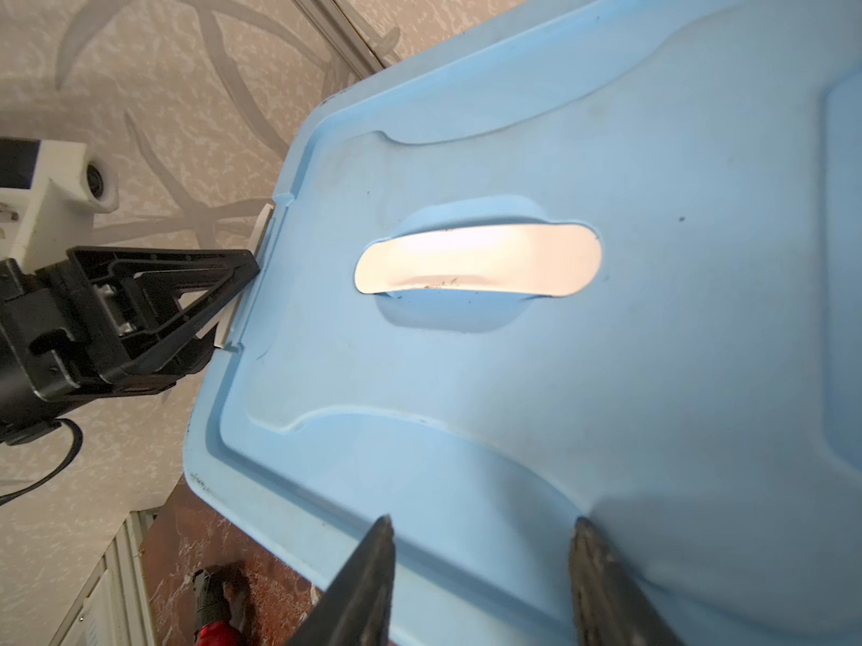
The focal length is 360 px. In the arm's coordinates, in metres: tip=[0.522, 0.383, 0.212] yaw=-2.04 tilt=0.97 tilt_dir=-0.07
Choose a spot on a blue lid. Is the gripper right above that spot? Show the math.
Blue lid: pixel (701, 280)
Spot straight below the gripper: (494, 529)
Error right in the image: about 0.064 m
Error up in the image: about 0.055 m
Image right, in the arm's axes = (cos(yaw), sin(yaw)) = (cos(-2.04), sin(-2.04)) = (-0.452, -0.892)
Image up, in the arm's axes = (-sin(yaw), cos(yaw)) = (0.892, -0.452)
Move = error right * image right + error up * image up = 0.064 * (-0.452, -0.892) + 0.055 * (0.892, -0.452) = (0.020, -0.082) m
Goal = tip + move = (0.522, 0.383) + (0.020, -0.082) = (0.542, 0.301) m
Distance to move = sqrt(0.020^2 + (-0.082)^2) = 0.084 m
Lined up (within 0.02 m)? 0.084 >= 0.02, so no
